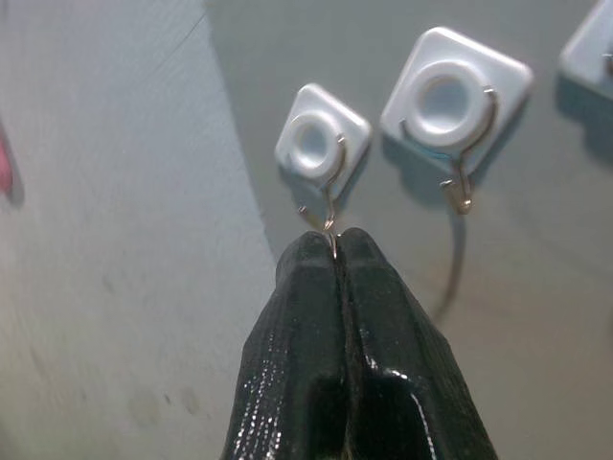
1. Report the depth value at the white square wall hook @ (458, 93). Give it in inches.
Depth: 5.4in.
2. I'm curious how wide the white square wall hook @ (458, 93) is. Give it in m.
Just about 0.043m.
